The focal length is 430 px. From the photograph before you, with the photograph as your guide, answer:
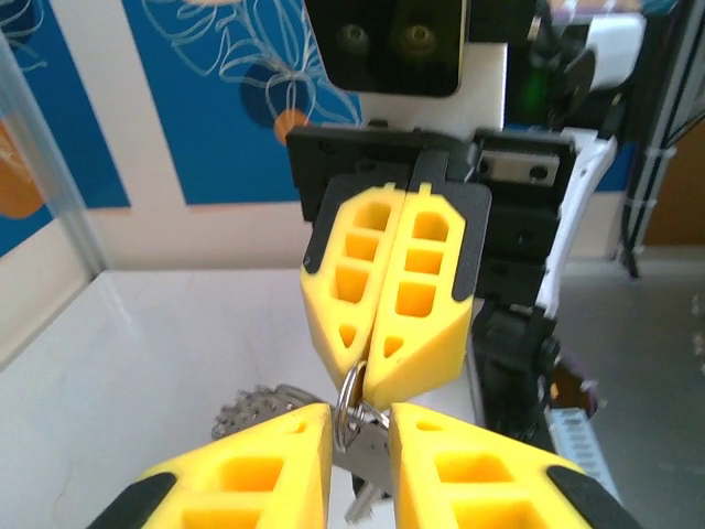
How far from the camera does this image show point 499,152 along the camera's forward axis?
5.81 inches

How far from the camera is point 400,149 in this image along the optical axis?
14.6 cm

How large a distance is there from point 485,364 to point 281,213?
445 mm

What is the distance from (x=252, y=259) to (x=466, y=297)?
0.784 m

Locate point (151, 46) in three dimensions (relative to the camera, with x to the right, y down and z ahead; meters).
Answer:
(-0.312, -0.335, 0.663)

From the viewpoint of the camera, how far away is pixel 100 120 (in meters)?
0.740

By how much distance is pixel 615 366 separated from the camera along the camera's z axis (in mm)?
569

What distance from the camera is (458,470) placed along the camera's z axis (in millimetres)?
73

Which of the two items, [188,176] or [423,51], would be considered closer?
[423,51]

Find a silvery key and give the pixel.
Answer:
(372, 456)

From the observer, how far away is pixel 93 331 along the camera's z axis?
727 millimetres

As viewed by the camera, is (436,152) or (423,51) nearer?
(423,51)

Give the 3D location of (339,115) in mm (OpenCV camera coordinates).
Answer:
(-21, -237, 690)

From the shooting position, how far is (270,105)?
0.694 meters

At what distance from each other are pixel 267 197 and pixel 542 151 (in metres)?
0.683

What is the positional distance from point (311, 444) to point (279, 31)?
2.227 ft

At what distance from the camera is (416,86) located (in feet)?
0.428

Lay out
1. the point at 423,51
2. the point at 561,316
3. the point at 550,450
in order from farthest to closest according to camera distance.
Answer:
the point at 561,316
the point at 550,450
the point at 423,51

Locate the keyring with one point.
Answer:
(349, 403)
